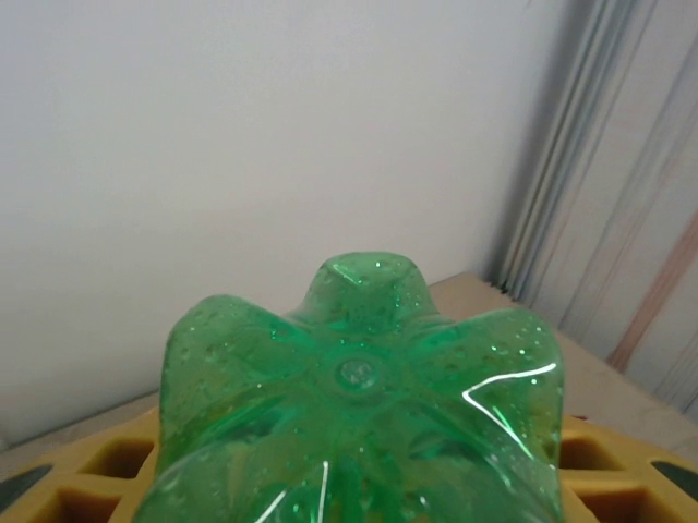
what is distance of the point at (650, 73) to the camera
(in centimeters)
64.8 cm.
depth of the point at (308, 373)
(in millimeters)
64 mm.
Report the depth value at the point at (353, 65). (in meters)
0.554 m.
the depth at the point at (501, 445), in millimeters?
57 mm.
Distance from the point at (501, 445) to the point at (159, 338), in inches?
24.3 in.
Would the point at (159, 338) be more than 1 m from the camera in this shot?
No.
